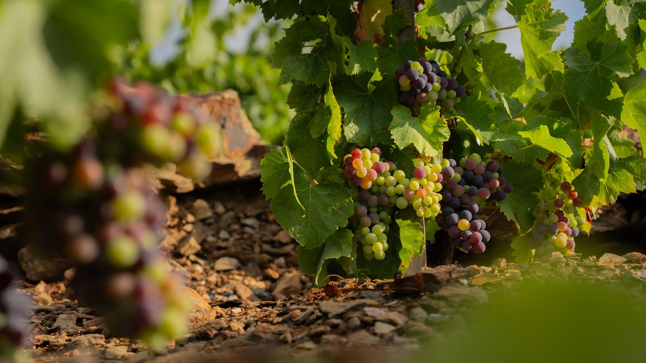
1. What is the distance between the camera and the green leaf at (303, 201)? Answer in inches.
36.1 in
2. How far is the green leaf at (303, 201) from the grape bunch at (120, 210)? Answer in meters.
0.468 m
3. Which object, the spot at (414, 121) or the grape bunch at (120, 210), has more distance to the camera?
The spot at (414, 121)
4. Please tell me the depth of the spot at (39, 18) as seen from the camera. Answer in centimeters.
43.1 cm
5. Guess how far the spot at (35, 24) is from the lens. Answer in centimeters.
43.0 cm
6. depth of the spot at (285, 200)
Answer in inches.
36.5 in
